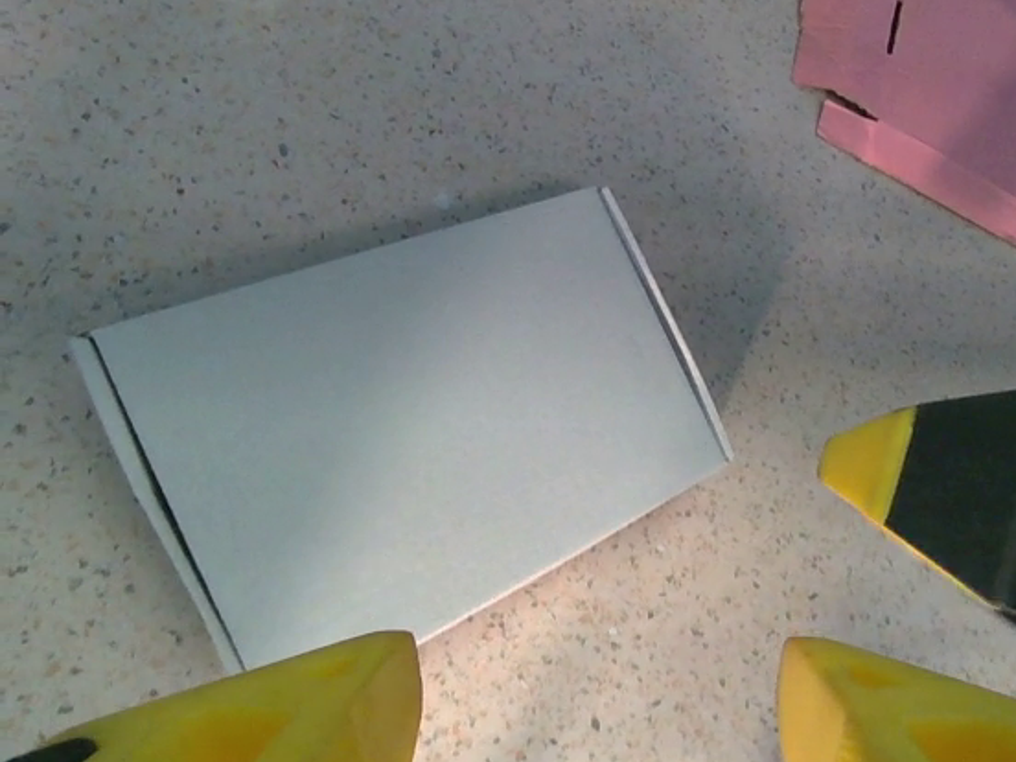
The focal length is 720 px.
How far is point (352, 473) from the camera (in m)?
0.239
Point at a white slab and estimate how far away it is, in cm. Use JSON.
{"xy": [365, 440], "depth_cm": 24.2}
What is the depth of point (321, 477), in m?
0.234
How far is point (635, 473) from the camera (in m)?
0.282
